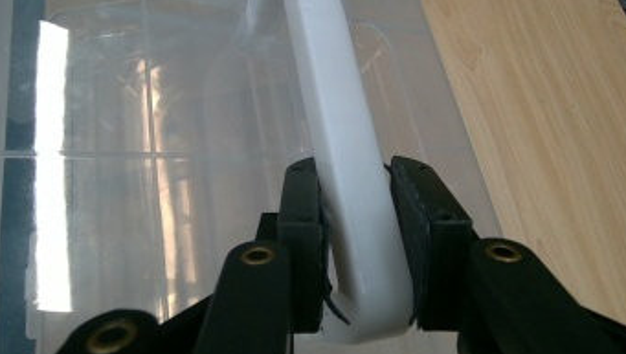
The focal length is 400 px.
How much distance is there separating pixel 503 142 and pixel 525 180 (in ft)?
0.131

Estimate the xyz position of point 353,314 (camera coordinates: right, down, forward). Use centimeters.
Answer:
(0.9, 3.0, 8.8)

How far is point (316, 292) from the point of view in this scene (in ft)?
0.262

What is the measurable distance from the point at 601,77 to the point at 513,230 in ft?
0.622

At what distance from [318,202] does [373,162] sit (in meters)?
0.020

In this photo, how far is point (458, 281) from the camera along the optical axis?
0.257 ft

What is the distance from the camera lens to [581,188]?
1.152 ft

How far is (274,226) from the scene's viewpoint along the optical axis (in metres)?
0.088

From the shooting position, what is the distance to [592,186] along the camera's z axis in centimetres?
35.2

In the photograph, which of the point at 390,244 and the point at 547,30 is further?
the point at 547,30

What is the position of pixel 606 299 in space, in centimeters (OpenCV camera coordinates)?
(24.1, 10.1, 32.3)

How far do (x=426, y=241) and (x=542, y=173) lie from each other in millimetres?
335

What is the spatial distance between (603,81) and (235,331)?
0.458 meters

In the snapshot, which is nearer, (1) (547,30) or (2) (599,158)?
(2) (599,158)

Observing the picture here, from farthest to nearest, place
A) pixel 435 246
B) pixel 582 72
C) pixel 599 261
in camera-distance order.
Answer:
pixel 582 72 > pixel 599 261 > pixel 435 246

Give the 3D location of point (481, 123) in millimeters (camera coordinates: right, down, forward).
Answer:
(159, -50, 370)

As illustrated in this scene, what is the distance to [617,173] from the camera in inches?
13.98

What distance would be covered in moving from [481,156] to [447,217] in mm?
312

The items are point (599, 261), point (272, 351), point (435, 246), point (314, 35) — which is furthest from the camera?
point (599, 261)

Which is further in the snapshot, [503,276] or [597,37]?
[597,37]

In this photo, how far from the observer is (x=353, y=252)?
3.51 inches

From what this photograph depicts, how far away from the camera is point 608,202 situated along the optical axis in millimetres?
347

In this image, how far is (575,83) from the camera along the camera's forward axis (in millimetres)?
383
